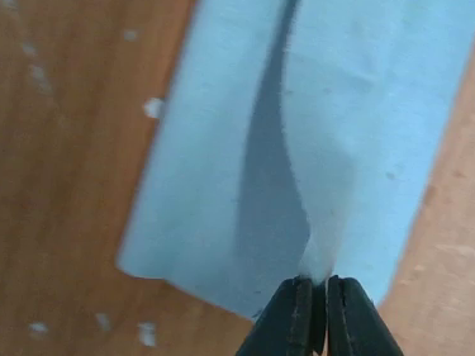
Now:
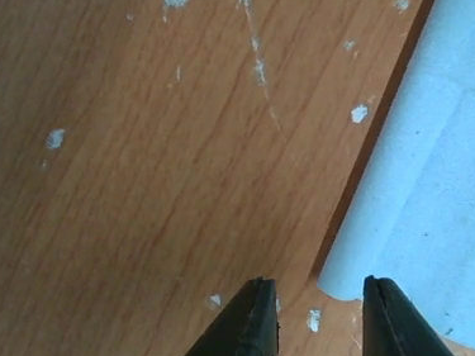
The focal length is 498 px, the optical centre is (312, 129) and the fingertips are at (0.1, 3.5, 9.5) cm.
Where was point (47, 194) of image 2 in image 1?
out of view
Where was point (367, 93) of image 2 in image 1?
[157, 84]
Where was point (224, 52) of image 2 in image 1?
out of view
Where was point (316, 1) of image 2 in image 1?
out of view
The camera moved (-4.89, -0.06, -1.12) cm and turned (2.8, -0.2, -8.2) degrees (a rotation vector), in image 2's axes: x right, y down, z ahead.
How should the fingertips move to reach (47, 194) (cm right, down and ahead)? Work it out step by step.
In image 1: out of view, so can't triangulate
Depth: about 13.0 cm
Right of the camera = (x - centre x) * depth / focal length = (47 - 312) * 13.0 / 498 = -6.9 cm
Down from the camera = (y - centre y) * depth / focal length = (194 - 129) * 13.0 / 498 = 1.7 cm
From the fingertips = (right, down, depth) - fingertips = (-6.9, 1.7, 13.0) - (0.1, 3.5, 9.5) = (-7.0, -1.8, 3.5) cm
Between the fingers? no
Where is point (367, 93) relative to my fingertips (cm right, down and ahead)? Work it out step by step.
In image 1: (157, 84)
Lens distortion: small
Without the rotation = (157, 84) rotated by (-2.8, 0.2, 8.2) degrees = (166, 87)
Parallax in x = 166 - 367 = -201 px
Pixels from centre = 166 - 312 = -146 px
Depth = (focal length * move right - pixels from centre * move ahead) / parallax = (498 * (-4.89) - (-146) * (-1.12)) / (-201) = (-2435.22 - 163.52) / (-201) = -2598.74 / (-201) = 12.9 cm
Right of the camera = (x - centre x) * depth / focal length = (367 - 312) * 12.9 / 498 = 1.4 cm
Down from the camera = (y - centre y) * depth / focal length = (93 - 129) * 12.9 / 498 = -0.9 cm
From the fingertips = (right, down, depth) - fingertips = (1.4, -0.9, 12.9) - (0.1, 3.5, 9.5) = (1.3, -4.4, 3.4) cm
Between the fingers? no
